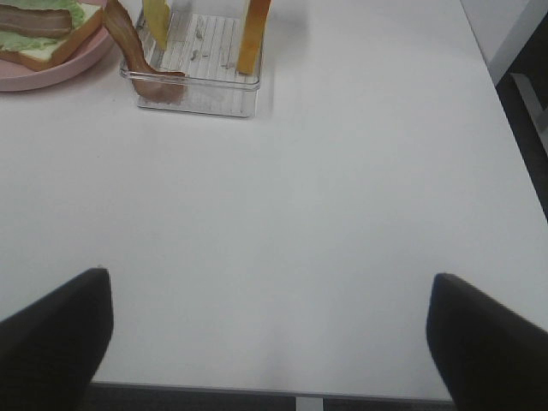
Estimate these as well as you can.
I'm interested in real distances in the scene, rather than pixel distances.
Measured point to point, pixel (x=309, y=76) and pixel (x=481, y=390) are 43.3 centimeters apart.
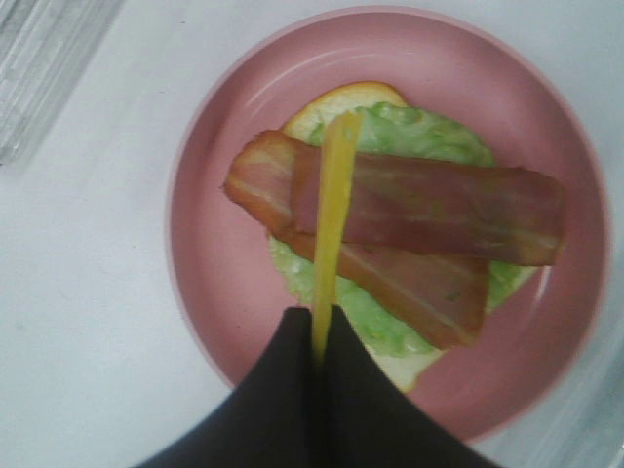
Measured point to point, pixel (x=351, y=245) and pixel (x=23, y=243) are 17.5 centimeters apart.
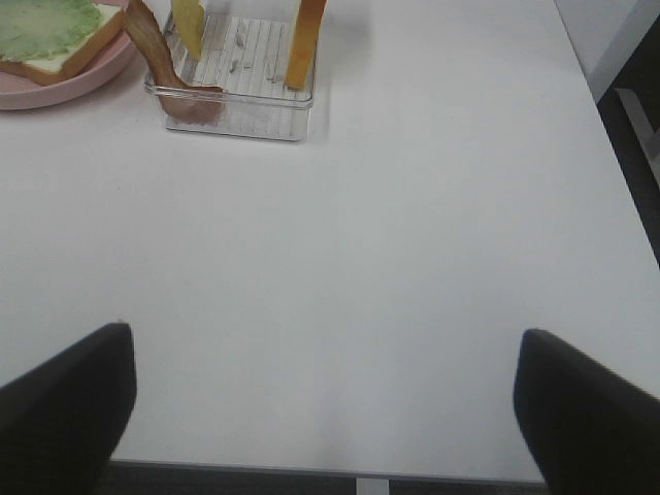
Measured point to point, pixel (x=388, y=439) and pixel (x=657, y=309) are 23.0 centimeters apart.
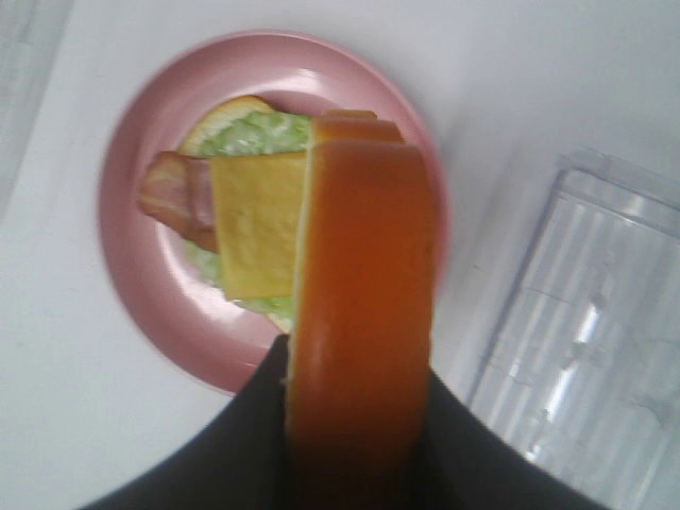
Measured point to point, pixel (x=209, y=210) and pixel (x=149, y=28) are 13.3 centimeters apart.
